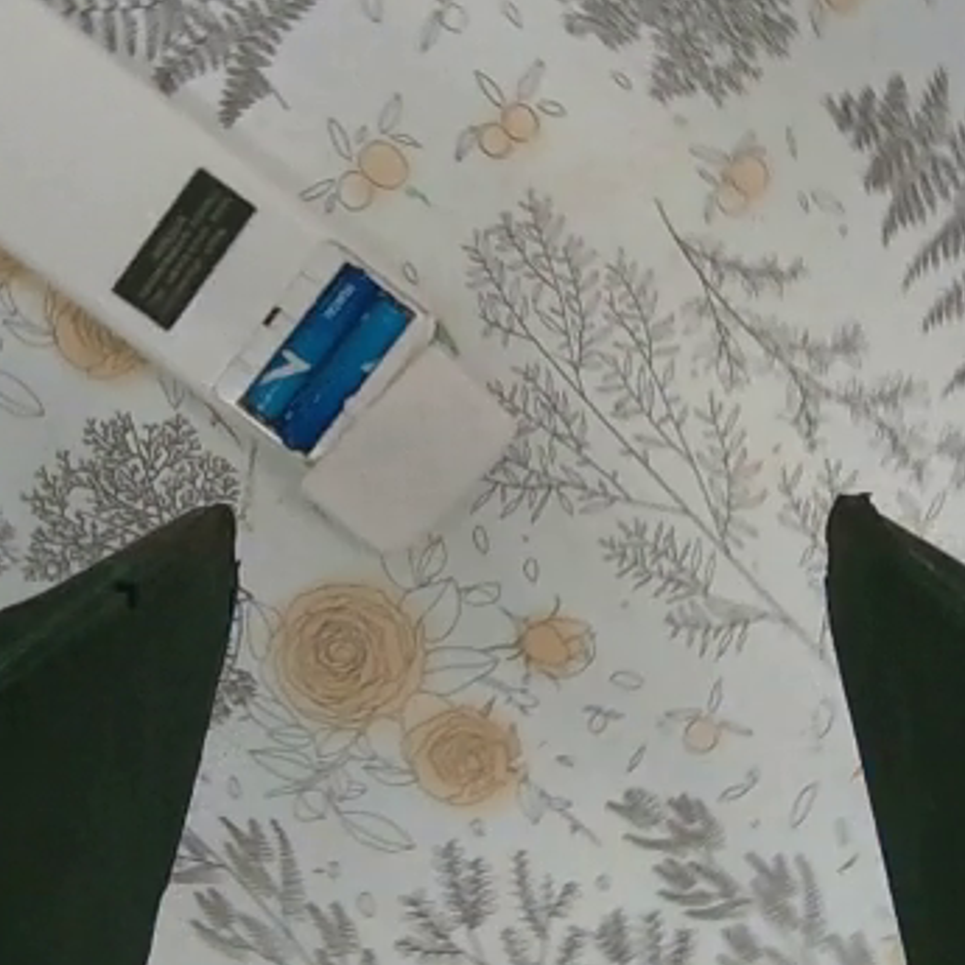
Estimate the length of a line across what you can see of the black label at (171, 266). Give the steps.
Physical size ≈ 3.6 cm
Edges: (141, 309), (227, 188)
Size in pixels = √((227 − 141)² + (309 − 188)²) = 148 px
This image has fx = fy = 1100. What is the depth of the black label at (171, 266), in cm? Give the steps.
Depth = focal length × physical size / size in pixels = 1100 × 3.6 / 148 = 26.8 cm
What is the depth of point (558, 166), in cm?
28.4
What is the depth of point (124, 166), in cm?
26.1
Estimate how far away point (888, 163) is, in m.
0.287
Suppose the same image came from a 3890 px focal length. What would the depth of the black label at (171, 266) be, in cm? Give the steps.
Depth = focal length × physical size / size in pixels = 3890 × 3.6 / 148 = 94.6 cm
